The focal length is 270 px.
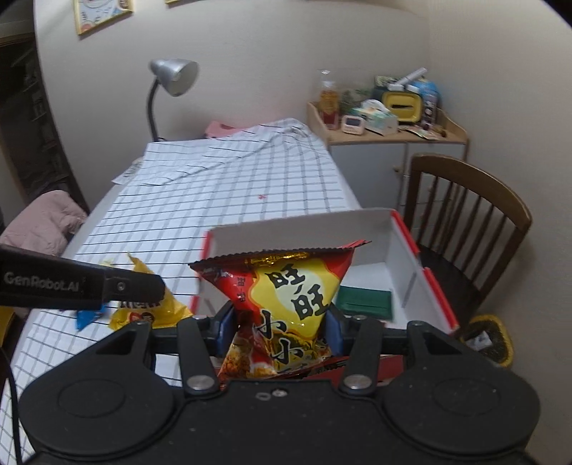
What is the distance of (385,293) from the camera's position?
37.2 centimetres

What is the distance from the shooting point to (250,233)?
387 mm

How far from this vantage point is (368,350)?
7.2 cm

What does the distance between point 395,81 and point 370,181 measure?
514 mm

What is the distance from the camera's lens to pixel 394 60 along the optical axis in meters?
0.895

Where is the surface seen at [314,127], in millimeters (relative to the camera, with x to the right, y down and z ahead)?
(125, -444, 948)

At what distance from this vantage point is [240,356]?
120 mm

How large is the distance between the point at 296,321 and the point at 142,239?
56.0 cm

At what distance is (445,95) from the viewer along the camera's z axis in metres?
0.866

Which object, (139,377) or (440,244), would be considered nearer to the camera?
(139,377)

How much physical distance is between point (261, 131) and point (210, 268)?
919mm

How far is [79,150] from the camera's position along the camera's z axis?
1.023 metres

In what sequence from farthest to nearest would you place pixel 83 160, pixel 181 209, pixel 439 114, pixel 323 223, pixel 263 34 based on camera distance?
pixel 83 160 → pixel 439 114 → pixel 263 34 → pixel 181 209 → pixel 323 223

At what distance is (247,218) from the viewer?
22.78 inches

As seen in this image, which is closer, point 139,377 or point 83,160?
point 139,377

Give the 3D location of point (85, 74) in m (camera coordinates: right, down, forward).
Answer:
(-0.912, -0.789, 0.787)

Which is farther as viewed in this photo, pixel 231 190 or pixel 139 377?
pixel 231 190

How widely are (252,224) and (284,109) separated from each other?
0.867 metres

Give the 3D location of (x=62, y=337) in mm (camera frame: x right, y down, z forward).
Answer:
(-421, 180, 356)

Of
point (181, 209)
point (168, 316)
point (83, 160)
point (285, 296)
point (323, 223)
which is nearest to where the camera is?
point (285, 296)

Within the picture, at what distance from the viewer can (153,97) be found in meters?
0.806

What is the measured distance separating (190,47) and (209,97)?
254 mm

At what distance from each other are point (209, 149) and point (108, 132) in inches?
23.89
